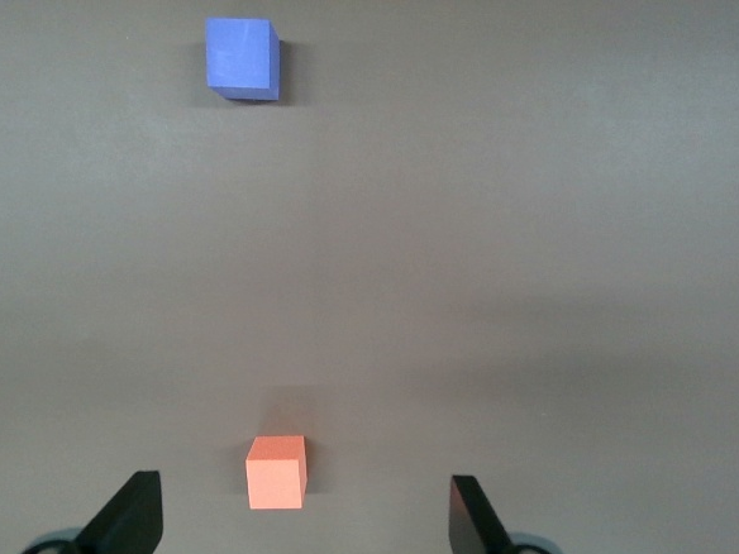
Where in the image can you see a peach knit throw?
There isn't a peach knit throw in this view.
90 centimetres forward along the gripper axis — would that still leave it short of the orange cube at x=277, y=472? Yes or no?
no
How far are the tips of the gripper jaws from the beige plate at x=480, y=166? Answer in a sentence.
I can't answer that: there isn't a beige plate in the photo.
